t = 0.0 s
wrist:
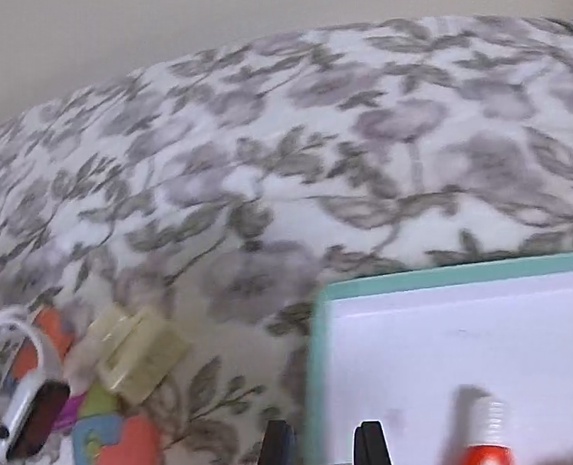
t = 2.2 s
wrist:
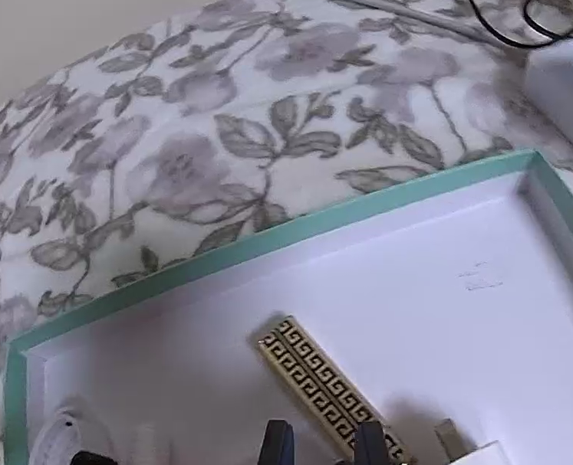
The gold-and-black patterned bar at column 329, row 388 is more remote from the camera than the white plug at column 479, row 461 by 5.3cm.
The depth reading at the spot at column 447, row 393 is 18.0cm.
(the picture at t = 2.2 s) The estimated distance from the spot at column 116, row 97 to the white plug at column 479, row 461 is 36.3cm.
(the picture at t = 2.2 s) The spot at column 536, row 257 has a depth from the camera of 20.1cm.
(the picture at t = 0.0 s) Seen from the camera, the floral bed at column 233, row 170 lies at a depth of 34.2cm.
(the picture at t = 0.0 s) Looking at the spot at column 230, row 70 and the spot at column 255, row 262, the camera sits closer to the spot at column 255, row 262.
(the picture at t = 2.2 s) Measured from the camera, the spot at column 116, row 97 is 36.5cm away.
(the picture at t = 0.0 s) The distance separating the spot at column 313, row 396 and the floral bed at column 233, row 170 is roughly 19.0cm.
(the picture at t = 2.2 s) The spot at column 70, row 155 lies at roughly 34.3cm from the camera.
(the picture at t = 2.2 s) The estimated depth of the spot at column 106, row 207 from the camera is 29.6cm.
